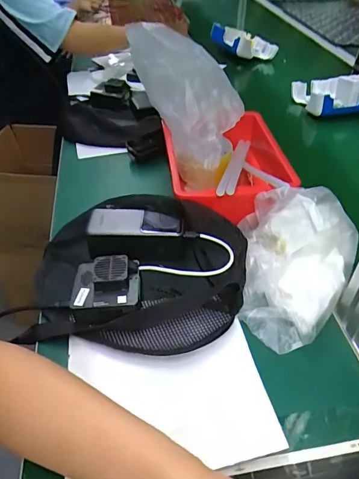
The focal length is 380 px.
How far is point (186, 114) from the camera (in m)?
0.600
